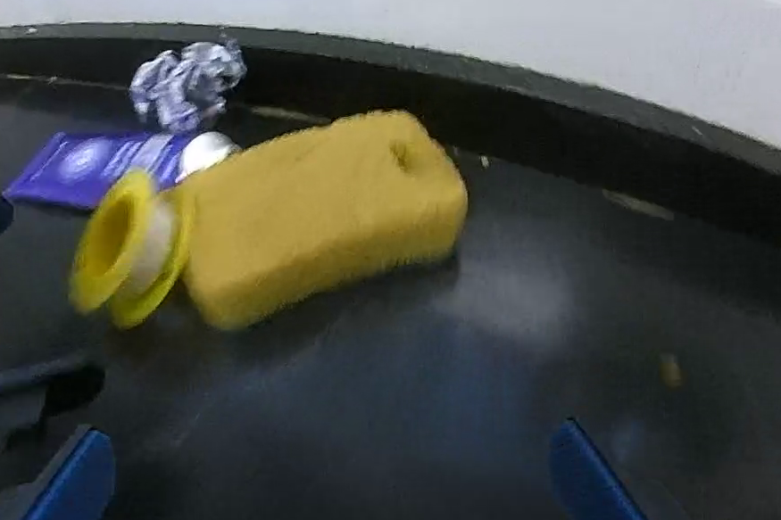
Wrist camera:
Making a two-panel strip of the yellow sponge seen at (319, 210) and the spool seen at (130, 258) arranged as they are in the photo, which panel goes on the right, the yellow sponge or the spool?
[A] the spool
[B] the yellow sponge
B

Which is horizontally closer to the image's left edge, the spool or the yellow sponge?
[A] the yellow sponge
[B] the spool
B

